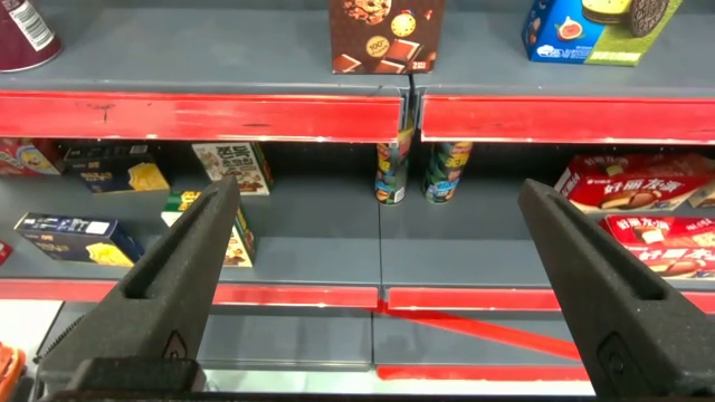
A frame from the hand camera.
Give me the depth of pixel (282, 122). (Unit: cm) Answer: Approximately 34.4 centimeters.
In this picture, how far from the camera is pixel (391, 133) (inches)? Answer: Close to 13.7 inches.
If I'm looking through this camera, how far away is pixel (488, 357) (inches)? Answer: The depth is 35.9 inches.
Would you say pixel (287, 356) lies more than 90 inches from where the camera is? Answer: no
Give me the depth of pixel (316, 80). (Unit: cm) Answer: Somewhere near 32.5 centimeters.
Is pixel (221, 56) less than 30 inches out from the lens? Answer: yes
